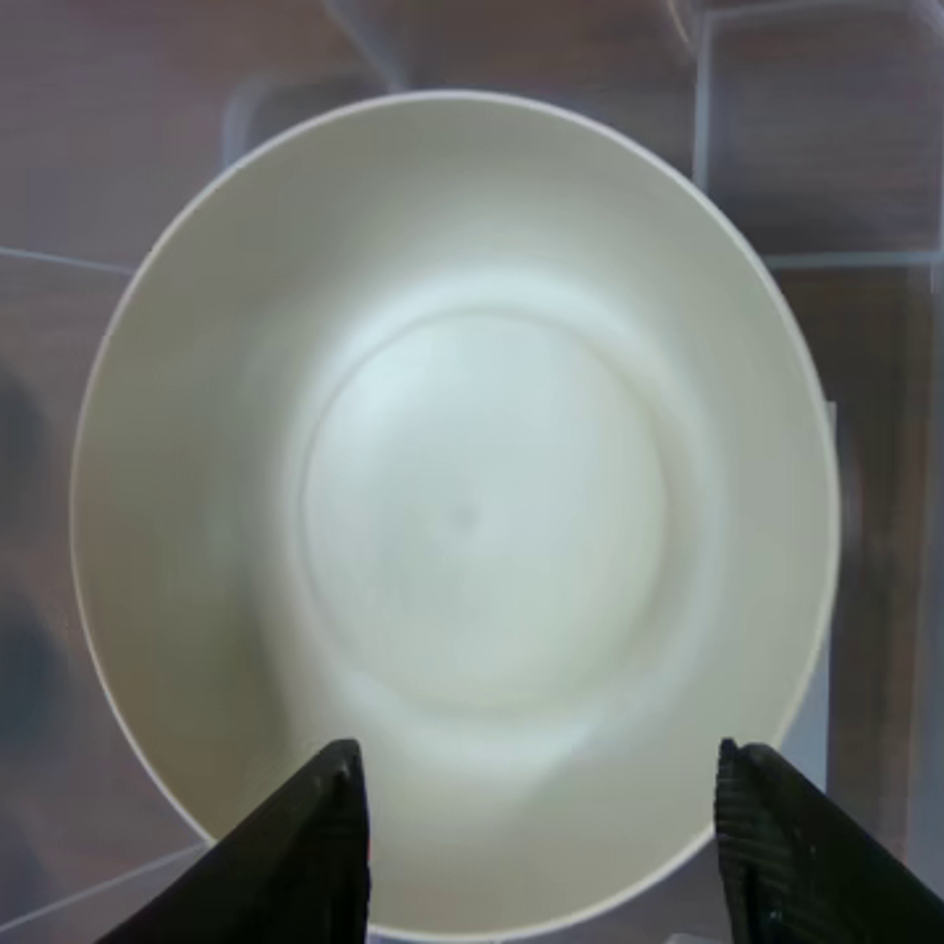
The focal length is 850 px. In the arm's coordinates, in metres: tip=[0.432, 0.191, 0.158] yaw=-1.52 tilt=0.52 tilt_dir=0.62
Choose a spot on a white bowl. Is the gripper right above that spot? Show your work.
White bowl: pixel (457, 496)
Where the gripper would land: (732, 592)
Offset right in the picture ≈ -0.077 m
Offset up in the picture ≈ 0.028 m
Picture right, in the arm's axes = (cos(yaw), sin(yaw)) = (cos(-1.52), sin(-1.52)) = (0.051, -0.999)
Picture up, in the arm's axes = (-sin(yaw), cos(yaw)) = (0.999, 0.051)
Move = offset right × picture right + offset up × picture up = -0.077 × (0.051, -0.999) + 0.028 × (0.999, 0.051) = (0.024, 0.078) m
Target = tip + move = (0.432, 0.191) + (0.024, 0.078) = (0.456, 0.269) m
Distance to move = √(0.024² + 0.078²) = 0.082 m
Lined up (within 0.02 m)? 0.082 ≥ 0.02, so no
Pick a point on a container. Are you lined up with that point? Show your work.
Container: pixel (942, 148)
Where the gripper would land: (732, 592)
Offset right in the picture ≈ 0.057 m
Offset up in the picture ≈ 0.124 m
Picture right, in the arm's axes = (cos(yaw), sin(yaw)) = (cos(-1.52), sin(-1.52)) = (0.051, -0.999)
Picture up, in the arm's axes = (-sin(yaw), cos(yaw)) = (0.999, 0.051)
Move = offset right × picture right + offset up × picture up = 0.057 × (0.051, -0.999) + 0.124 × (0.999, 0.051) = (0.127, -0.051) m
Target = tip + move = (0.432, 0.191) + (0.127, -0.051) = (0.559, 0.140) m
Distance to move = √(0.127² + (-0.051)²) = 0.137 m
Lined up (within 0.02 m)? 0.137 ≥ 0.02, so no
